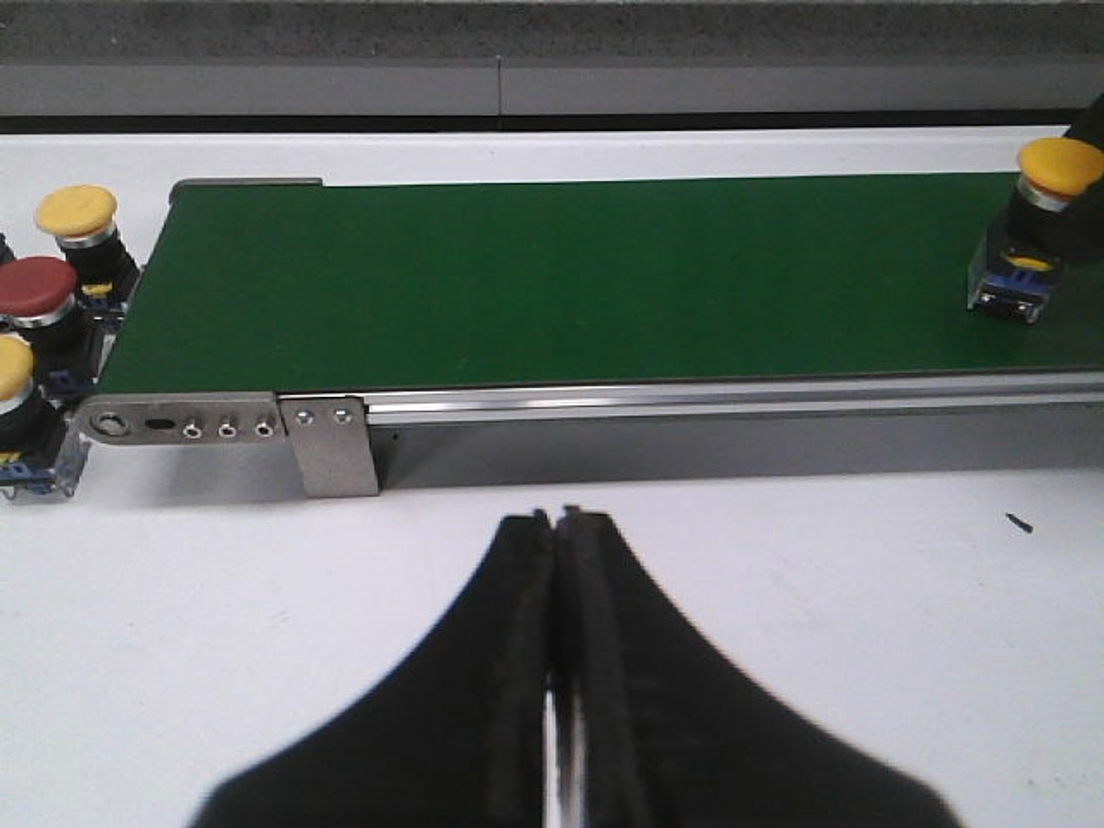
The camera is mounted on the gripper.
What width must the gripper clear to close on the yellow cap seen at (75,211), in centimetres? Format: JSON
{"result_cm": 3.7}
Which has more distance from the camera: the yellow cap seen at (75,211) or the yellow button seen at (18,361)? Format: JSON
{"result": "yellow cap"}
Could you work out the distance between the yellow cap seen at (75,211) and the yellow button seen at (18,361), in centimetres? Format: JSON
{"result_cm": 10.5}
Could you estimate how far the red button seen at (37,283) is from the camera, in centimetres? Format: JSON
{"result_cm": 38.4}
